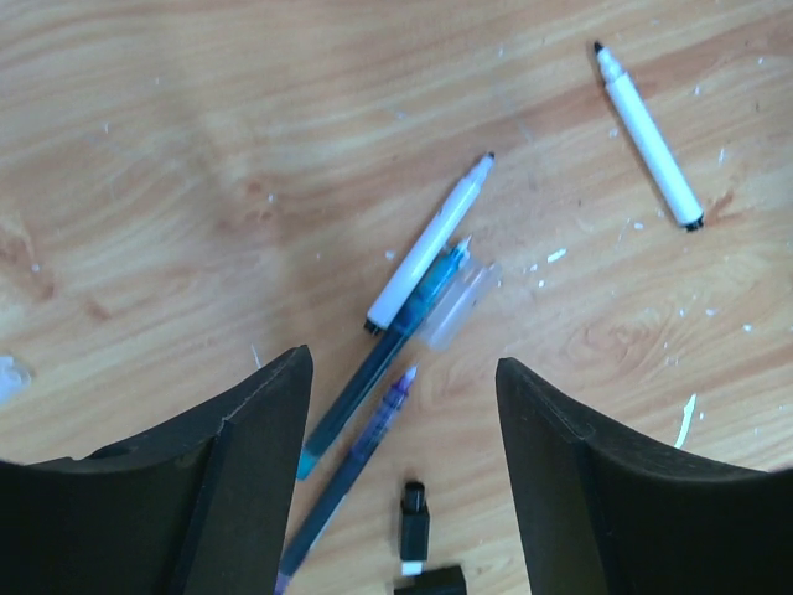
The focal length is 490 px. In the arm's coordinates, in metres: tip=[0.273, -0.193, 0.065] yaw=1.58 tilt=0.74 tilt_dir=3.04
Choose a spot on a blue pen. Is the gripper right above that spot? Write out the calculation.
Blue pen: pixel (364, 446)
Spot straight below the gripper: (391, 330)
Gap right in the picture ≈ -0.010 m
Gap up in the picture ≈ -0.051 m
Picture right, in the arm's axes = (cos(yaw), sin(yaw)) = (cos(1.58), sin(1.58)) = (-0.009, 1.000)
Picture up, in the arm's axes = (-sin(yaw), cos(yaw)) = (-1.000, -0.009)
Move = gap right × picture right + gap up × picture up = -0.010 × (-0.009, 1.000) + (-0.051) × (-1.000, -0.009) = (0.051, -0.010) m
Goal = tip + move = (0.273, -0.193) + (0.051, -0.010) = (0.324, -0.203) m
Distance to move = √(0.051² + (-0.010)²) = 0.052 m
Lined up (within 0.02 m)? 0.052 ≥ 0.02, so no
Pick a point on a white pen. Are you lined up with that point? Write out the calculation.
White pen: pixel (684, 205)
Spot straight below the gripper: (391, 330)
Gap right in the picture ≈ 0.119 m
Gap up in the picture ≈ 0.053 m
Picture right, in the arm's axes = (cos(yaw), sin(yaw)) = (cos(1.58), sin(1.58)) = (-0.009, 1.000)
Picture up, in the arm's axes = (-sin(yaw), cos(yaw)) = (-1.000, -0.009)
Move = gap right × picture right + gap up × picture up = 0.119 × (-0.009, 1.000) + 0.053 × (-1.000, -0.009) = (-0.054, 0.119) m
Goal = tip + move = (0.273, -0.193) + (-0.054, 0.119) = (0.219, -0.074) m
Distance to move = √((-0.054)² + 0.119²) = 0.131 m
Lined up (within 0.02 m)? 0.131 ≥ 0.02, so no
